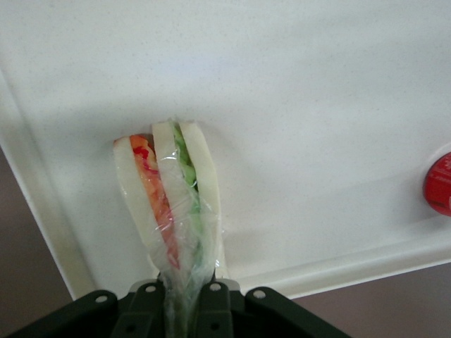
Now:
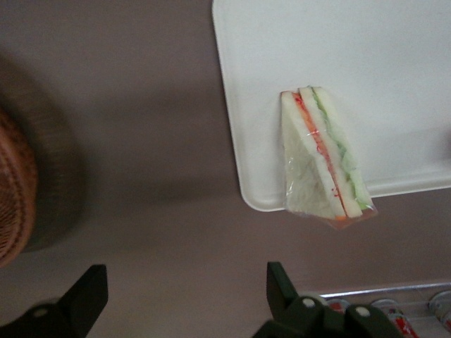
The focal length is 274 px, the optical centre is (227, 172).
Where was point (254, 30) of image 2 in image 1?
[40, 19]
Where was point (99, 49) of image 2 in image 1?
out of view
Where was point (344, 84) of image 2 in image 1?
[234, 113]
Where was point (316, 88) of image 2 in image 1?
[184, 123]
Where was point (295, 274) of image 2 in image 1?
out of view
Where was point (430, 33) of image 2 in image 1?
[363, 24]
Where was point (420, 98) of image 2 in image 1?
[363, 132]
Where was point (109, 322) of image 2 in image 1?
out of view
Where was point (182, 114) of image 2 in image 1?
out of view
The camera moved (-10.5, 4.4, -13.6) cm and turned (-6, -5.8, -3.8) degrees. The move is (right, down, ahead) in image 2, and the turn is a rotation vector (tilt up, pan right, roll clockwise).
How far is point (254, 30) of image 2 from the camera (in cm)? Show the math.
Same point in image 1: (40, 19)
Lens distortion: small
Corrected for the turn = (40, 19) rotated by (6, 5.8, 3.8) degrees = (79, -22)
Shift in x = 79 - 254 = -175 px
Pixels from centre = 79 - 227 = -148 px
Depth = (focal length * move right - pixels from centre * move ahead) / shift = (274 * (-10.5) - (-148) * (-13.6)) / (-175) = (-2877 - 2012.8) / (-175) = -4889.8 / (-175) = 27.9 cm
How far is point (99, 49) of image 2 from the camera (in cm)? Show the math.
Same point in image 1: out of view, so can't triangulate
Depth ≈ 29.0 cm
